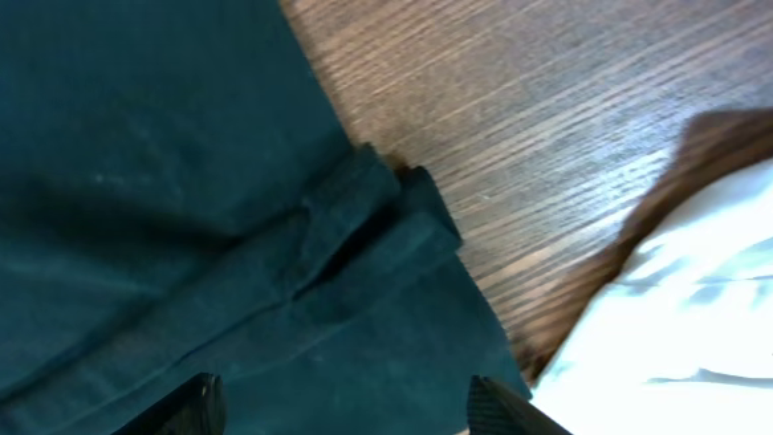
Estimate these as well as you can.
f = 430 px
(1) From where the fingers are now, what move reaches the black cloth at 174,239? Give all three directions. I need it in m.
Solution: left: 0.058 / up: 0.011 / forward: 0.058
